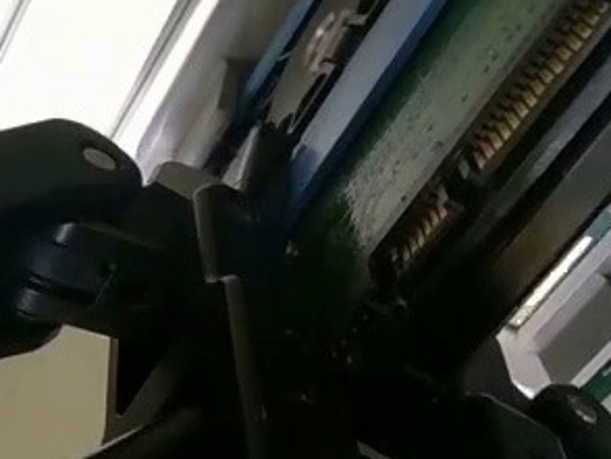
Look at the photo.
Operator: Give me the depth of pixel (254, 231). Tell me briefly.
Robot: About 4.8 inches from the camera.
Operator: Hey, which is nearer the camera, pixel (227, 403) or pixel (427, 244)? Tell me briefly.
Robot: Pixel (227, 403), I think.
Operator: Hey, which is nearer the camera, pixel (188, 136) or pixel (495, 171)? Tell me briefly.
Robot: pixel (495, 171)
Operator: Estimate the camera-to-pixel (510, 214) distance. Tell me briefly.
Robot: That's 4.1 inches.
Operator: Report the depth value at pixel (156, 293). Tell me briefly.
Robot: That's 4.3 inches.
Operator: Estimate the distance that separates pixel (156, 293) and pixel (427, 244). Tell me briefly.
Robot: It's about 1.4 inches.
